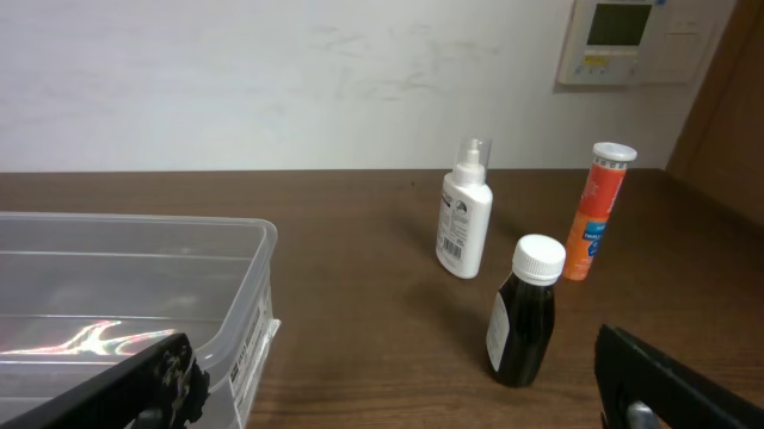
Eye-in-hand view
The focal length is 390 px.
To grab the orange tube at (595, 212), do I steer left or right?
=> right
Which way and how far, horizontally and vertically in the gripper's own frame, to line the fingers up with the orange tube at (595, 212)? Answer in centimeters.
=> right 20.0 and down 7.7
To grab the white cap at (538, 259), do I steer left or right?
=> right
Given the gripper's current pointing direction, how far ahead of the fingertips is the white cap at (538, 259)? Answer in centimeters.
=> 13.1
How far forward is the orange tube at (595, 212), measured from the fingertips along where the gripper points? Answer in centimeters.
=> 25.6
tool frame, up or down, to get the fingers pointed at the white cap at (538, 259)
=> down
